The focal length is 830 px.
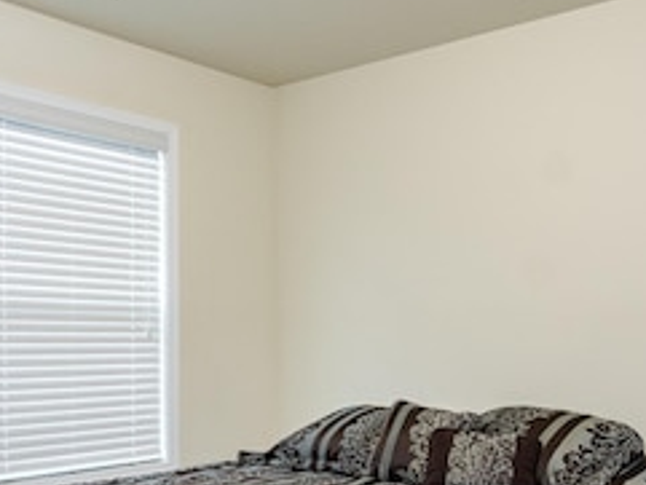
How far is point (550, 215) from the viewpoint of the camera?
3.42 metres

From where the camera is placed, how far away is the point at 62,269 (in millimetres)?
3667

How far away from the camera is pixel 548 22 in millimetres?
3500

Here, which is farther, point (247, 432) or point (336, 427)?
point (247, 432)

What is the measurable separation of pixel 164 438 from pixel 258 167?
149 centimetres

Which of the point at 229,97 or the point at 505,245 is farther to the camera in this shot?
the point at 229,97

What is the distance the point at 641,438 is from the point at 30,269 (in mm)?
2554

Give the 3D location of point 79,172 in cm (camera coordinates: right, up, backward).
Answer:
(-104, 28, -376)

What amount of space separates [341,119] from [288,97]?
42 cm

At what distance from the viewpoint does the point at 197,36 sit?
381cm

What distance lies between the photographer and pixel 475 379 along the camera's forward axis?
11.8ft

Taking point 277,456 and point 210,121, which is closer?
point 277,456

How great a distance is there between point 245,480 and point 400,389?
107 cm

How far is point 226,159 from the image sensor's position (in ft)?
14.2

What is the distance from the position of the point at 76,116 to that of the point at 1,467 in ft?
4.88

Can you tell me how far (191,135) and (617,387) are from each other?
7.58ft

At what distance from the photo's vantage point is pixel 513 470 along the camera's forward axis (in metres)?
2.73

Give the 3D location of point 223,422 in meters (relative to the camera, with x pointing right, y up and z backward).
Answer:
(-0.49, -0.91, -4.15)

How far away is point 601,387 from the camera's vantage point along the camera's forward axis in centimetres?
318

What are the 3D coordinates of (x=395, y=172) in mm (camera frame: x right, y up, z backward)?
(355, 316, -4016)

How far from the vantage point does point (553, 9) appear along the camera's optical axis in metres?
3.42
